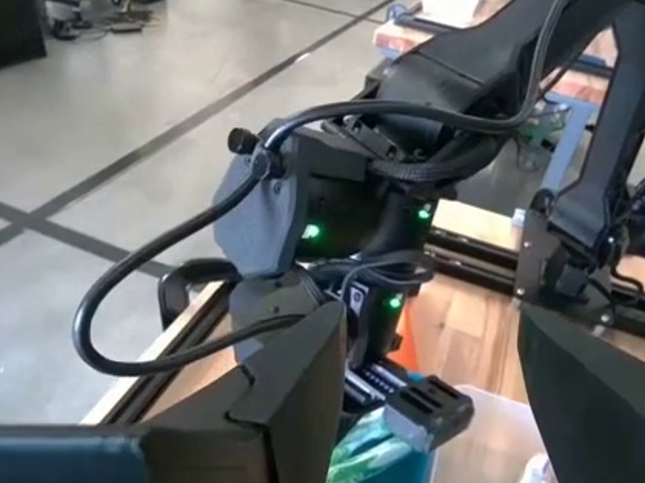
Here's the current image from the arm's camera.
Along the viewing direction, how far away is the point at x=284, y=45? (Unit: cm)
385.8 centimeters
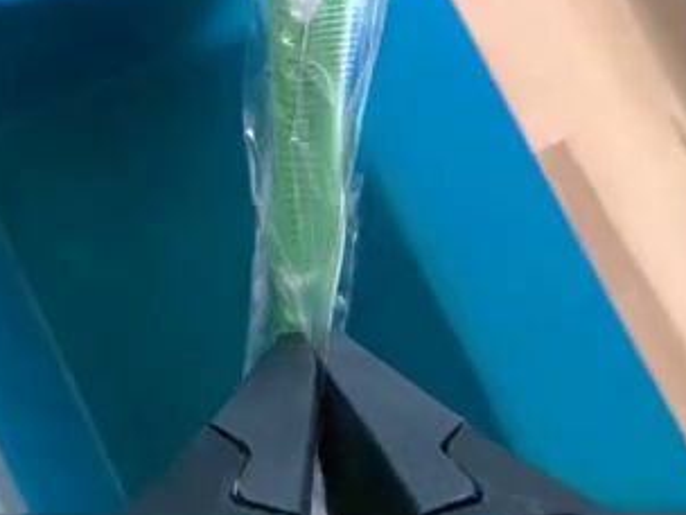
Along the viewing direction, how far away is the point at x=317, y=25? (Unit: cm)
10.3 centimeters
